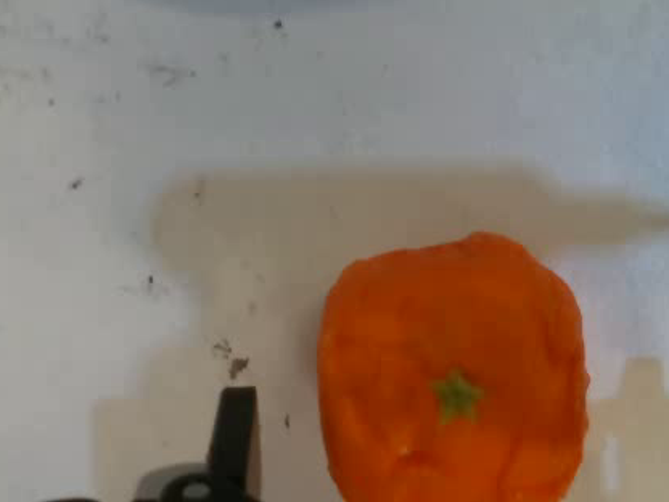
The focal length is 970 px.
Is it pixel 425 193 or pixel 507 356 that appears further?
pixel 425 193

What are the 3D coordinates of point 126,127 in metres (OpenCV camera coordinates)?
(-0.053, -0.031, 0.245)

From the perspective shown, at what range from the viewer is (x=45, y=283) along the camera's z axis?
251mm

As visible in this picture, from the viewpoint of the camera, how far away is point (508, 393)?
0.185 meters

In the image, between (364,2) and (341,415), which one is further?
(364,2)

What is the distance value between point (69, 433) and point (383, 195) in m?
0.103

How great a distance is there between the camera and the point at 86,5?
245 millimetres

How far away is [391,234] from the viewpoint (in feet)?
0.773

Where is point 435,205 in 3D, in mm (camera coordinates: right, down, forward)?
(24, -11, 234)

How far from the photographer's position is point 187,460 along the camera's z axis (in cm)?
24.7

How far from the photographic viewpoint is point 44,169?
24.9 centimetres

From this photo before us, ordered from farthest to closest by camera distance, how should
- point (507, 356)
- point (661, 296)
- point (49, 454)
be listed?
1. point (49, 454)
2. point (661, 296)
3. point (507, 356)

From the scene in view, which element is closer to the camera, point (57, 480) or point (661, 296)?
point (661, 296)

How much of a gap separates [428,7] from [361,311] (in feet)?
0.264

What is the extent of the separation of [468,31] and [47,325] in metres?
0.130

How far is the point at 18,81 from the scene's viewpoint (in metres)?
0.249

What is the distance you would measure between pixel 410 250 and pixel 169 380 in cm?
7.1

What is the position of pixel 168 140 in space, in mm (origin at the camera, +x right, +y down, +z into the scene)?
(-42, -28, 244)

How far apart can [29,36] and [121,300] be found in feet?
0.236

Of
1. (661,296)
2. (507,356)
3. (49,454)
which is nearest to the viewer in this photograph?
(507,356)

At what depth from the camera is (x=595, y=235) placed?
0.228 meters

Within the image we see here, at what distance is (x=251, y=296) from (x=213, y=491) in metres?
0.117

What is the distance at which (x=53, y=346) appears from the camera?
0.824 ft
